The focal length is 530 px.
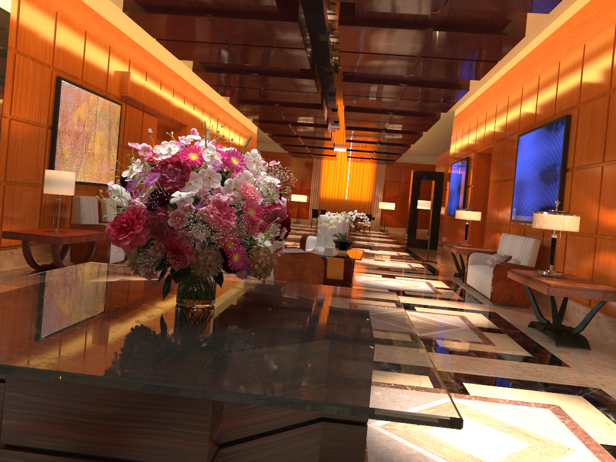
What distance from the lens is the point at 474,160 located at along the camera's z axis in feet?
40.2

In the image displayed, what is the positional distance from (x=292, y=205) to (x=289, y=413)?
2753 cm

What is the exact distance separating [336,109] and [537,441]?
14.8 m

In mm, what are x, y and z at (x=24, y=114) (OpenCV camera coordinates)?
(-3567, -1196, 6704)

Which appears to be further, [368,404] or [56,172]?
[56,172]

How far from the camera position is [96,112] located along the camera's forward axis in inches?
332

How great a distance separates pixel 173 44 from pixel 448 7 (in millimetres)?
4137

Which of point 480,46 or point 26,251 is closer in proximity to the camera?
point 26,251

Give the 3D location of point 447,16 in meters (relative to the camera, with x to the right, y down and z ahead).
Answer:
(1.57, -2.17, 5.99)

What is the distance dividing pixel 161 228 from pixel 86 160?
7230 mm

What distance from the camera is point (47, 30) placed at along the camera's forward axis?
7.03 metres

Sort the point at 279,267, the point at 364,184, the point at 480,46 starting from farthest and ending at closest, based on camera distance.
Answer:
1. the point at 364,184
2. the point at 480,46
3. the point at 279,267

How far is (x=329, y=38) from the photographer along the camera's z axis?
972 cm

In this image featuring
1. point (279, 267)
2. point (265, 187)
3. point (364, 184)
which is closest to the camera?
point (265, 187)

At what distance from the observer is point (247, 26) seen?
6.68 meters

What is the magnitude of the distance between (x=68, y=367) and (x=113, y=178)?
8.60 meters

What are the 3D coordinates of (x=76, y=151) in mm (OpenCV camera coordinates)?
(-3444, -869, 7936)

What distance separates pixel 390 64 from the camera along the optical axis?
7805 millimetres

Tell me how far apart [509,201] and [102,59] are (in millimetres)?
7201

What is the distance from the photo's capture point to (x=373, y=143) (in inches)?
699

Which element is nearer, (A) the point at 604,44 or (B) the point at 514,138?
(A) the point at 604,44

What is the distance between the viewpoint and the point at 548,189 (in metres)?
7.32

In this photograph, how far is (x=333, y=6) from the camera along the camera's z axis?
8.11 m
